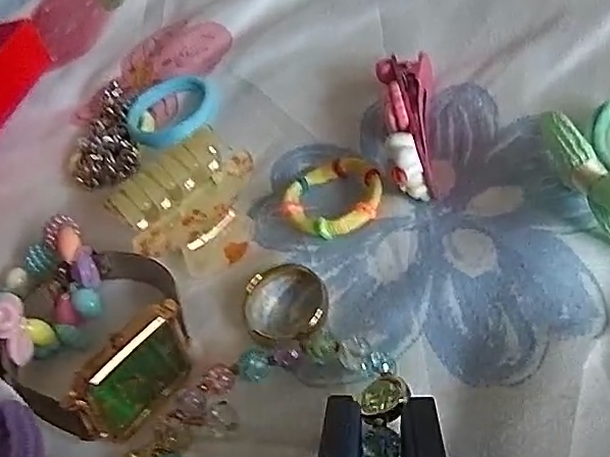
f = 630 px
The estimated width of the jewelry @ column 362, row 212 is 0.030 m.
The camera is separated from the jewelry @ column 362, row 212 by 0.175 m.
